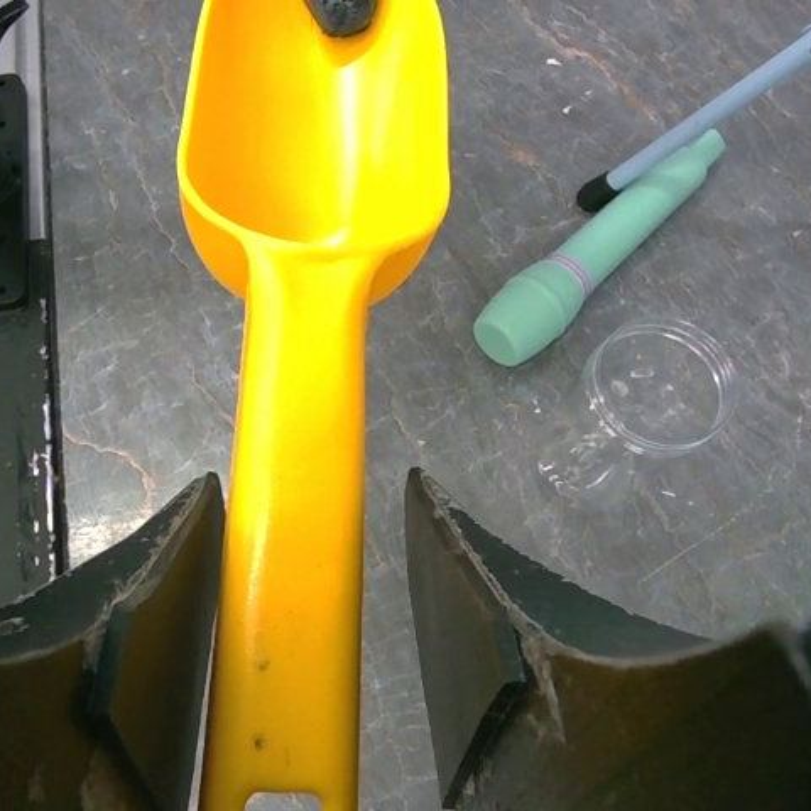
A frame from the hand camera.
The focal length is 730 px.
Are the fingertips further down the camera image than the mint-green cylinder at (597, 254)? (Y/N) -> Y
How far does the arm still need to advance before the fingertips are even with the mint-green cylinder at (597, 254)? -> 27.2 cm
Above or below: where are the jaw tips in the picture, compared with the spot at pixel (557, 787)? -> above
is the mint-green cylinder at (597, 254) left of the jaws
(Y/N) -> N
